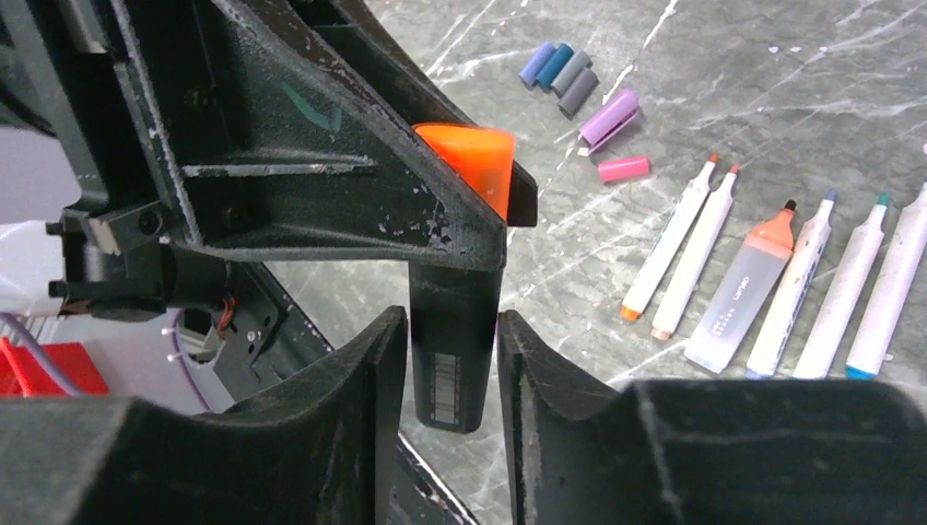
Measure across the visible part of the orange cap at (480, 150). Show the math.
Real span ~ 1.5 cm
Opposite edges: (458, 174), (501, 130)
Apparent span = sqrt((501 - 458)**2 + (174 - 130)**2) = 62 px
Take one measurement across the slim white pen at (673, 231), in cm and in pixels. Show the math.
Real span ~ 11.1 cm
Opposite edges: (626, 317), (717, 154)
Apparent span = sqrt((717 - 626)**2 + (317 - 154)**2) = 187 px
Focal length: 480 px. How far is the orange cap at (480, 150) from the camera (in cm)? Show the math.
Distance from the camera = focal length * real span / apparent span = 480 * 1.5 / 62 = 11.6 cm
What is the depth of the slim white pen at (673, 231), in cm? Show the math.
Distance from the camera = focal length * real span / apparent span = 480 * 11.1 / 187 = 28.5 cm
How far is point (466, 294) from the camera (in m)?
0.132
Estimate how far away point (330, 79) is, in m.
0.103
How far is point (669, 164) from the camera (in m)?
0.297
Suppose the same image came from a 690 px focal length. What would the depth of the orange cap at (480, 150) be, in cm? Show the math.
Distance from the camera = focal length * real span / apparent span = 690 * 1.5 / 62 = 16.7 cm
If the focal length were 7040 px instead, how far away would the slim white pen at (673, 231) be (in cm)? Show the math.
Distance from the camera = focal length * real span / apparent span = 7040 * 11.1 / 187 = 417.9 cm
